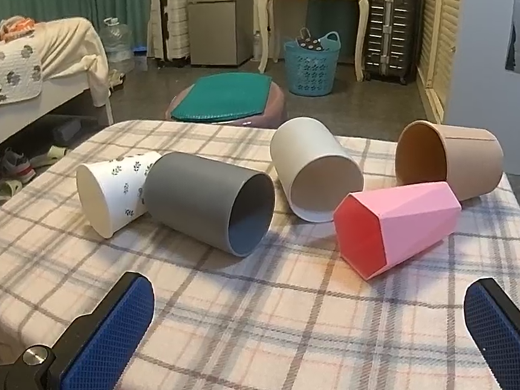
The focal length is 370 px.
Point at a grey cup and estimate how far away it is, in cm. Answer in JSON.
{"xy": [219, 203], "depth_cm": 27.1}
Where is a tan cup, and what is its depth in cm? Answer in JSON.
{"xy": [461, 157], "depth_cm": 32.2}
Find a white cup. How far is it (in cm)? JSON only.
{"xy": [107, 187], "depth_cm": 28.6}
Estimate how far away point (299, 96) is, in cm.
220.1
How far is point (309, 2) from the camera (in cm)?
255.0
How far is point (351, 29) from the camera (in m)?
2.568
